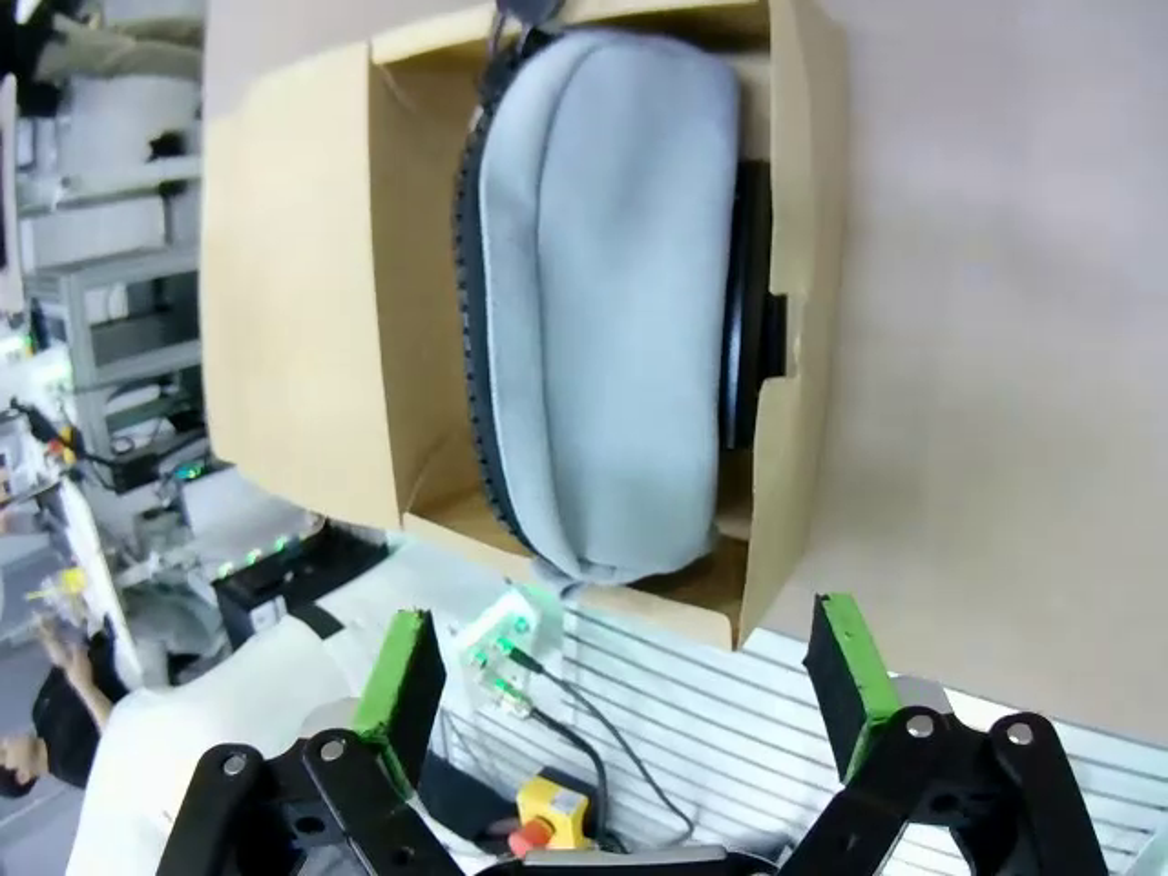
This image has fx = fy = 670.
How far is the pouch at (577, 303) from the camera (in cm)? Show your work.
Actual span ≈ 9.0 cm
Edges: (463, 296), (724, 314)
Span in the image = √((724 - 463)² + (314 - 296)²) = 262 px
Distance from the camera = focal length · actual span / span in the image = 670 · 9.0 / 262 = 23.0 cm
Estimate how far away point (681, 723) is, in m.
0.574
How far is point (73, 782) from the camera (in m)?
1.709
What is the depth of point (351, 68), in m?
0.254
